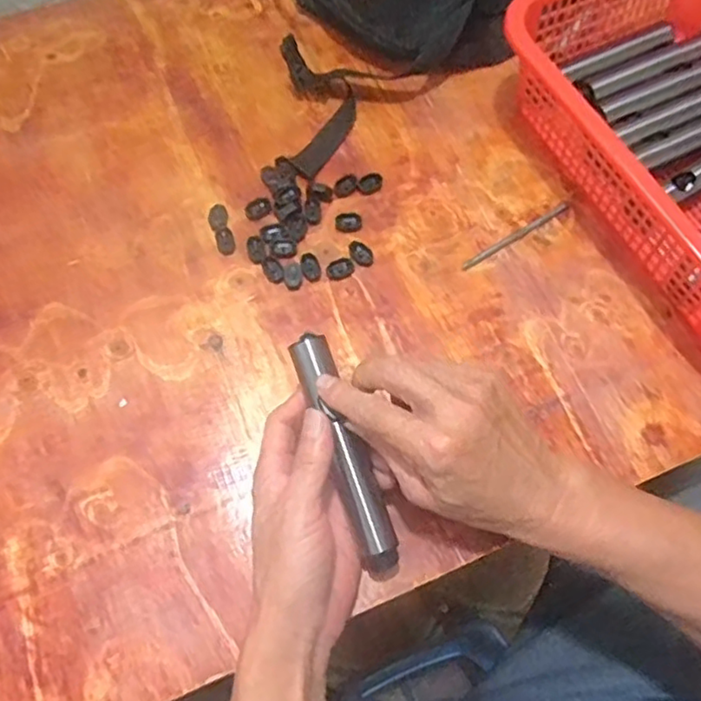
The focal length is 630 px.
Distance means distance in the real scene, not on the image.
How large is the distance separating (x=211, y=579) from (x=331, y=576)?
92 millimetres

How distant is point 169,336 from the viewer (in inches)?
18.52

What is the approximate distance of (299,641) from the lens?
351mm

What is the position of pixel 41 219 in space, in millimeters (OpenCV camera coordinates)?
(-251, -106, 506)

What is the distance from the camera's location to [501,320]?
1.597ft

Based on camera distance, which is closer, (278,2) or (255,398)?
(255,398)

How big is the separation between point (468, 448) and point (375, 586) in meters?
0.132

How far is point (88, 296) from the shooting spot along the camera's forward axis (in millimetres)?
479

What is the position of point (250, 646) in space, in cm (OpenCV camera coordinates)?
(-5.6, 16.5, 34.9)

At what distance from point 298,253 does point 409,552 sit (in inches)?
9.48

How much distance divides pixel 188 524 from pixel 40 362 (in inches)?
6.55

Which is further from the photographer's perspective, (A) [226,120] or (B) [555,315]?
(A) [226,120]

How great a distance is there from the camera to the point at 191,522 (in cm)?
42.2

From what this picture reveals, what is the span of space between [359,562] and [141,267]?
10.94 inches

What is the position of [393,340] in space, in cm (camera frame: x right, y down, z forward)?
(3.3, -0.8, 47.5)

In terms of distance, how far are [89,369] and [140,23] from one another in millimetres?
344

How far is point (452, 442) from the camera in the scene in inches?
13.24

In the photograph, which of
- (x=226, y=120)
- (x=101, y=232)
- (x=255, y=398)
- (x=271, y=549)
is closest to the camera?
(x=271, y=549)

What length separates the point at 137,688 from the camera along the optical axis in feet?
1.258

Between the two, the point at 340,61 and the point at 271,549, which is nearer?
the point at 271,549

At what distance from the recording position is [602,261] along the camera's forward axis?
0.511m

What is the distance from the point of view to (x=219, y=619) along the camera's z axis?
0.399m

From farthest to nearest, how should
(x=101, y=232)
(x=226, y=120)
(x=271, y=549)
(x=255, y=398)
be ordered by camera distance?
(x=226, y=120)
(x=101, y=232)
(x=255, y=398)
(x=271, y=549)
